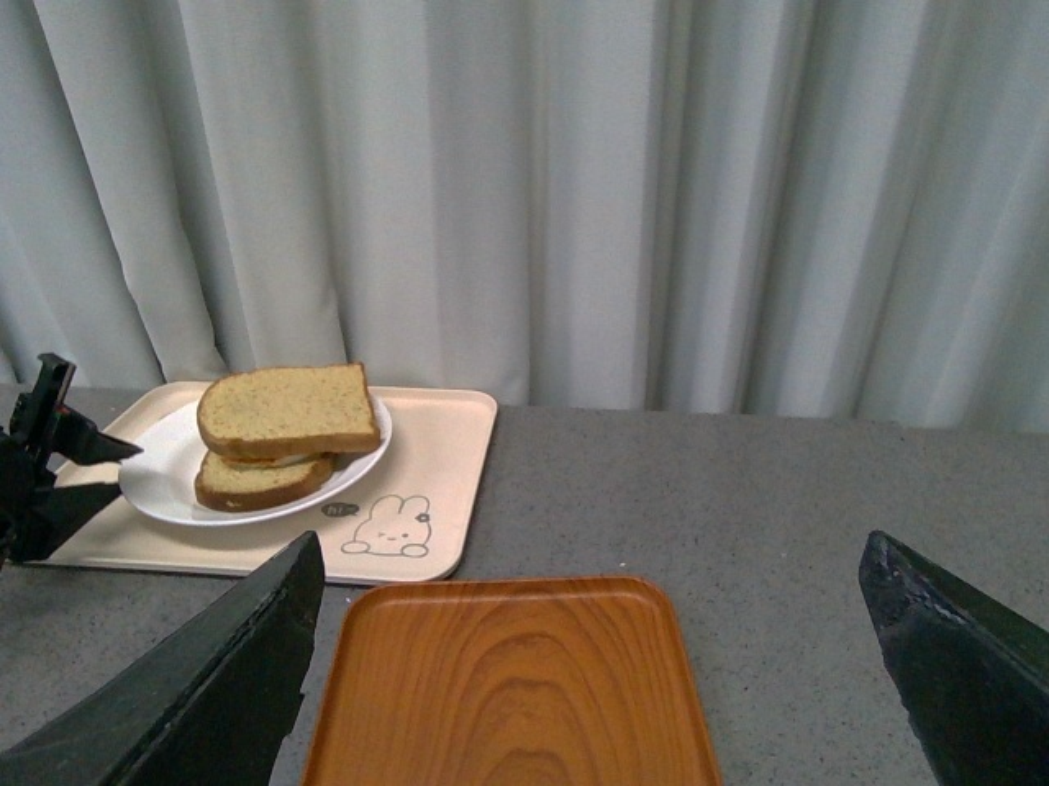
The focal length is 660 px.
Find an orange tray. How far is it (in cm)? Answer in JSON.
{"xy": [533, 680], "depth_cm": 40.0}
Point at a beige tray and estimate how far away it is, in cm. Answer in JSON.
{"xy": [423, 482], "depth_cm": 57.2}
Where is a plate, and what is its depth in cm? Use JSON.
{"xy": [158, 475], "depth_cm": 58.2}
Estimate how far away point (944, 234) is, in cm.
59.0
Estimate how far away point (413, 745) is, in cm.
36.5
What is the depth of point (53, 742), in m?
0.06
